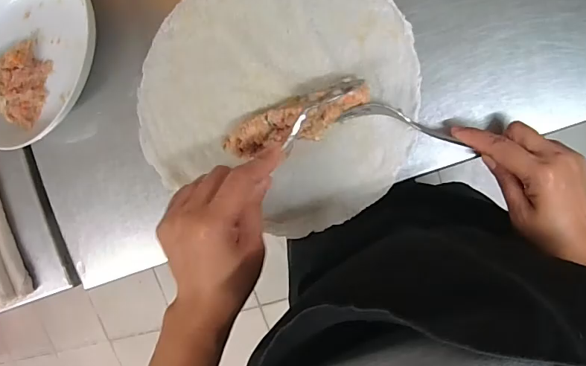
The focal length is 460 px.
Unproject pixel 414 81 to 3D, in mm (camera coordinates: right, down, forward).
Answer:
(103, -88, 377)

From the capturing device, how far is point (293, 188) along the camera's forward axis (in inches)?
15.88

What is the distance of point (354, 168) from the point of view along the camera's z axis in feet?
1.30

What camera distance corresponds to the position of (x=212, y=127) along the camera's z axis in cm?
41.5

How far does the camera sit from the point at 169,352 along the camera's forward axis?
1.067ft

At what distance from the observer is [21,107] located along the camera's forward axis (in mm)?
419

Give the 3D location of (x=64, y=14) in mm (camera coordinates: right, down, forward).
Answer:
(-239, -183, 419)

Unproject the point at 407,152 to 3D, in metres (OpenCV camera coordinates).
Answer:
(0.099, -0.027, 0.388)

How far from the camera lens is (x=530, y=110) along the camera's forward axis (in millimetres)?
365

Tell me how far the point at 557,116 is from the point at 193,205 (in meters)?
0.32

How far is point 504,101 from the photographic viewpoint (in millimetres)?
368

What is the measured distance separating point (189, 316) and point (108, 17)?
0.31 m

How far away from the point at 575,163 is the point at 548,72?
3.77 inches

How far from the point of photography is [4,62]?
0.40 m

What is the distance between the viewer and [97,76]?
432 mm
